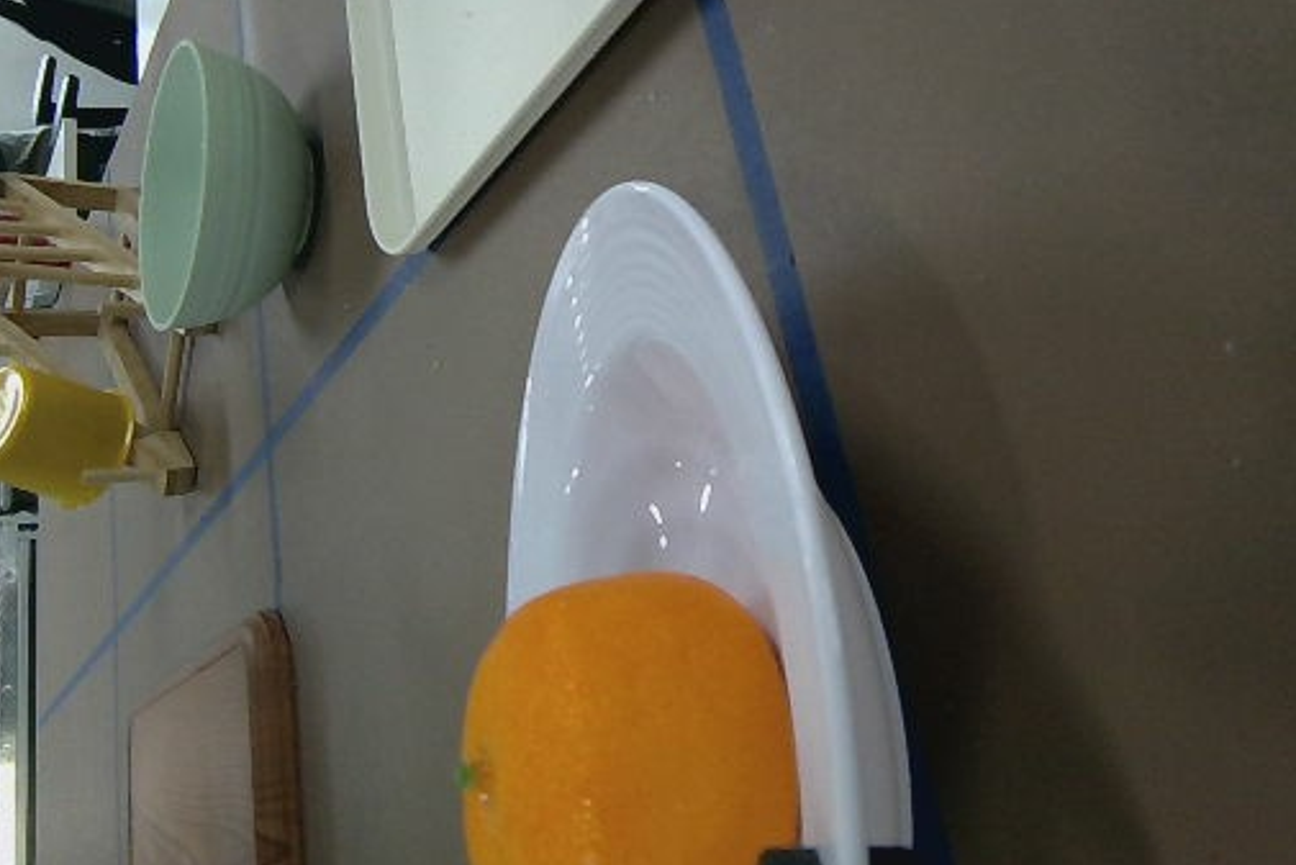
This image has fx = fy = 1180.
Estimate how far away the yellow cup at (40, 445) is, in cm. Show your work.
Actual size ≈ 6.6 cm
Edges: (27, 487), (63, 378)
Apparent size = sqrt((63 - 27)^2 + (487 - 378)^2) = 115 px
Depth = focal length * actual size / apparent size = 1180 * 6.6 / 115 = 67.7 cm
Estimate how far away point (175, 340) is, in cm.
73.9
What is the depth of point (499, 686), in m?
0.208
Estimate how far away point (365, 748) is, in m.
0.464
